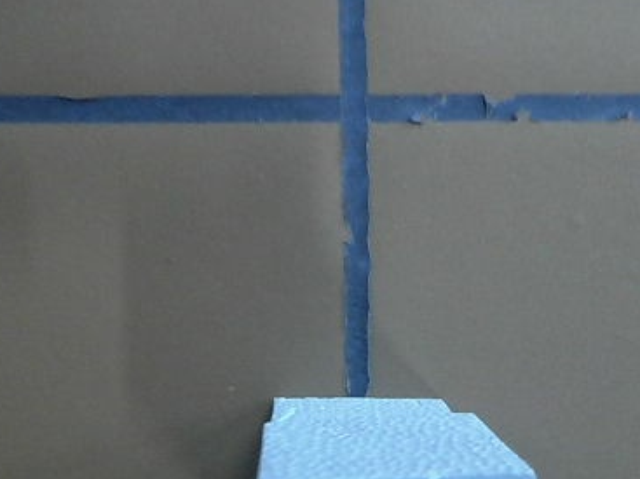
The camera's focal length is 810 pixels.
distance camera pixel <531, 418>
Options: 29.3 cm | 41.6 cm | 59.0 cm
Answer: 29.3 cm
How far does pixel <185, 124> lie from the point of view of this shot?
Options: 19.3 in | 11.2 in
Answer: 11.2 in
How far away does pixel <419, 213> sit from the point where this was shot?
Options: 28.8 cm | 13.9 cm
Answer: 28.8 cm
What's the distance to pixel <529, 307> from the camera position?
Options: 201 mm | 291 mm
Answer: 291 mm
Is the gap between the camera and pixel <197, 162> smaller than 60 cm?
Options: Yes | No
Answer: Yes
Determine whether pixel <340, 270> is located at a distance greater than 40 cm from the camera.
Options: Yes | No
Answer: No
